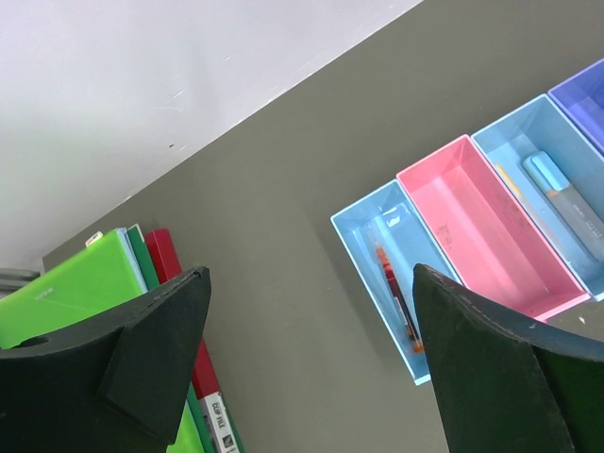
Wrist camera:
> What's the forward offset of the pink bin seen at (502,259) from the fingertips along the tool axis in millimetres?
132 millimetres
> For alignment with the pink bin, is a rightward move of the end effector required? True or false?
true
